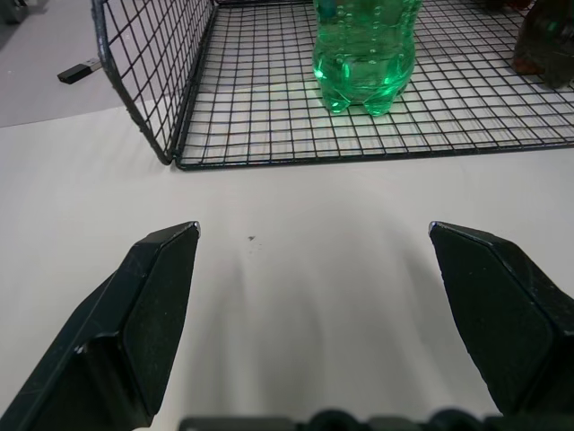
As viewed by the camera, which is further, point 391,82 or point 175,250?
point 391,82

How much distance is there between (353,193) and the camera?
181 mm

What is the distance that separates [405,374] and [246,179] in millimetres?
122

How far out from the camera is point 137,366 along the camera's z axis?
6.3 cm

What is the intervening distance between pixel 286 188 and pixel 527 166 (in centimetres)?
12.9

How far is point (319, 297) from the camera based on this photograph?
143mm

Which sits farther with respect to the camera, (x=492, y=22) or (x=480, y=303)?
(x=492, y=22)

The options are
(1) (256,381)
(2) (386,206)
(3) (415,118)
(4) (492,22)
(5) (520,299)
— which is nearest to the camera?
(5) (520,299)

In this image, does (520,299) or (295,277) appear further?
(295,277)

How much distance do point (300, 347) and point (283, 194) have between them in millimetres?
81

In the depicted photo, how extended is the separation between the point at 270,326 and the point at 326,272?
3.3 cm

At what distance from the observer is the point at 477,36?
11.69 inches

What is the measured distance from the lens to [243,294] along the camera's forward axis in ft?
0.479

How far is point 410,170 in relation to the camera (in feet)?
0.627

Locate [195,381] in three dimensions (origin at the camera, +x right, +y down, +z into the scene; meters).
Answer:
(-0.032, 0.058, 0.124)

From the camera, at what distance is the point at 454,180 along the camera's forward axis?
184 millimetres

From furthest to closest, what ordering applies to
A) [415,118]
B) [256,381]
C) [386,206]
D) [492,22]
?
1. [492,22]
2. [415,118]
3. [386,206]
4. [256,381]

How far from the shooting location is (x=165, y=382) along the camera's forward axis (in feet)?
0.248

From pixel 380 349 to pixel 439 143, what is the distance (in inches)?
5.21

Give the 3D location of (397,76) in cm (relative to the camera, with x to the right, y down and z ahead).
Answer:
(6.4, -8.1, 20.3)

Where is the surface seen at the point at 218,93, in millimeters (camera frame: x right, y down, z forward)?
(-50, -89, 256)

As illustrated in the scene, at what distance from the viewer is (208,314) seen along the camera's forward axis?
0.141 metres

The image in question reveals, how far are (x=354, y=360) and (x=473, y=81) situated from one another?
0.725ft
